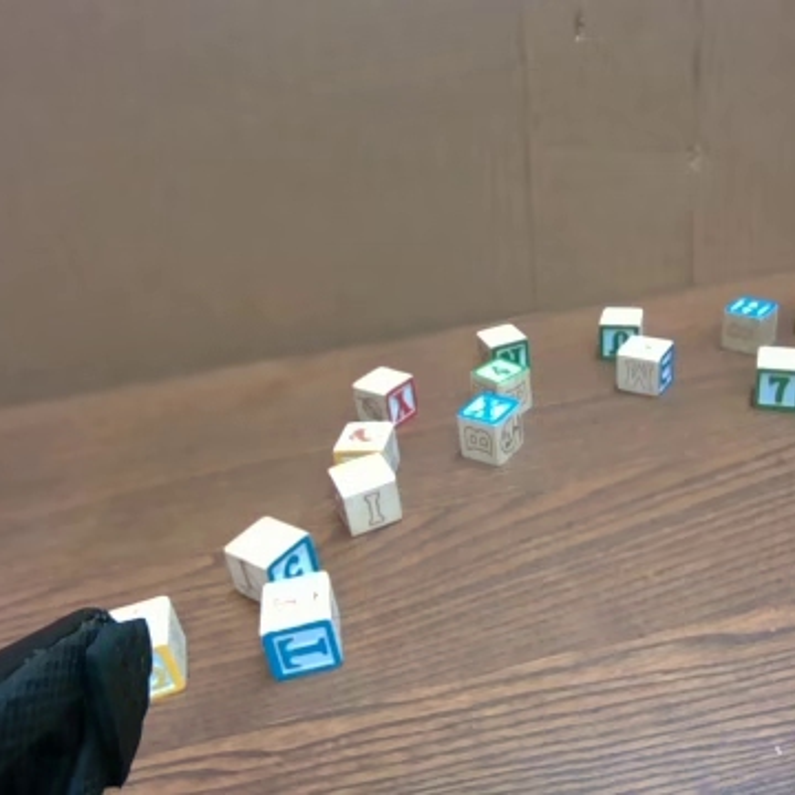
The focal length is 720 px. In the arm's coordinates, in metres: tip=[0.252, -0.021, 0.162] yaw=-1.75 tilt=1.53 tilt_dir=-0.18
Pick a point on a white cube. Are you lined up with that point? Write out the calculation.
White cube: pixel (367, 486)
Spot straight below the gripper: below the picture
Offset right in the picture ≈ -0.069 m
Offset up in the picture ≈ 0.247 m
Picture right, in the arm's axes = (cos(yaw), sin(yaw)) = (cos(-1.75), sin(-1.75)) = (-0.178, -0.984)
Picture up, in the arm's axes = (-sin(yaw), cos(yaw)) = (0.984, -0.178)
Move = offset right · picture right + offset up · picture up = -0.069 · (-0.178, -0.984) + 0.247 · (0.984, -0.178) = (0.255, 0.024) m
Goal = tip + move = (0.252, -0.021) + (0.255, 0.024) = (0.507, 0.003) m
Distance to move = √(0.255² + 0.024²) = 0.256 m
Lined up (within 0.02 m)? 0.256 ≥ 0.02, so no
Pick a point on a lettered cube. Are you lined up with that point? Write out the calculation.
Lettered cube: pixel (303, 652)
Spot straight below the gripper: below the picture
Offset right in the picture ≈ -0.086 m
Offset up in the picture ≈ 0.149 m
Picture right, in the arm's axes = (cos(yaw), sin(yaw)) = (cos(-1.75), sin(-1.75)) = (-0.178, -0.984)
Picture up, in the arm's axes = (-sin(yaw), cos(yaw)) = (0.984, -0.178)
Move = offset right · picture right + offset up · picture up = -0.086 · (-0.178, -0.984) + 0.149 · (0.984, -0.178) = (0.162, 0.058) m
Goal = tip + move = (0.252, -0.021) + (0.162, 0.058) = (0.414, 0.037) m
Distance to move = √(0.162² + 0.058²) = 0.172 m
Lined up (within 0.02 m)? 0.172 ≥ 0.02, so no
